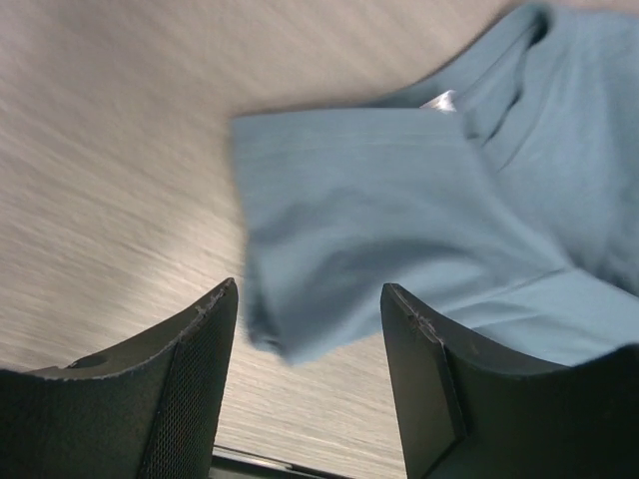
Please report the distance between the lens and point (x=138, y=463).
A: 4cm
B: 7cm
B
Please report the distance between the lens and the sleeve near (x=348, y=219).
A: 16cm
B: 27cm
B
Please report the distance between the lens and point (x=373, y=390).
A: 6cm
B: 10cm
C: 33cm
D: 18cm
C
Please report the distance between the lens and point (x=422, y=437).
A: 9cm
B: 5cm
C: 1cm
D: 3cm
A
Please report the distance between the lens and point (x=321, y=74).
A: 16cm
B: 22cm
B
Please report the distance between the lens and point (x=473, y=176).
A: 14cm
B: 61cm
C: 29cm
C
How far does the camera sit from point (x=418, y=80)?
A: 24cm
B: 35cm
A
